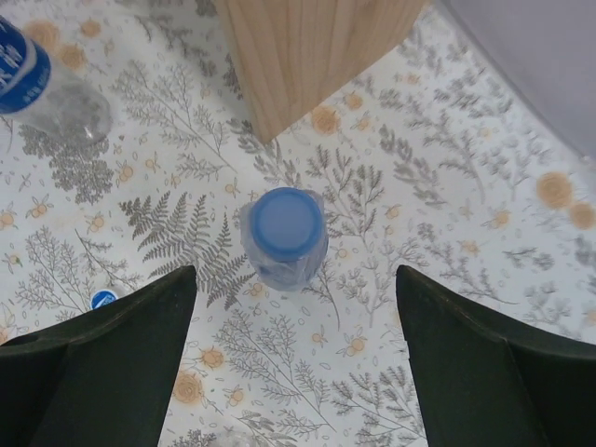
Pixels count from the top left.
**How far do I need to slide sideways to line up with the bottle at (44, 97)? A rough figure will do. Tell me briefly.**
From here, 20 centimeters to the left.

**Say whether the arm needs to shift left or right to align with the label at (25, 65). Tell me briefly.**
Going by the photo, left.

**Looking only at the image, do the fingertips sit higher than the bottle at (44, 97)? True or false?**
False.

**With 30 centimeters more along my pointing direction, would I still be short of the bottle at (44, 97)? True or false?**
false

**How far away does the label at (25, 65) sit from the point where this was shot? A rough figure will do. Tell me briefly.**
Roughly 26 centimeters.

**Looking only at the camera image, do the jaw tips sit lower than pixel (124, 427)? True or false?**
False.

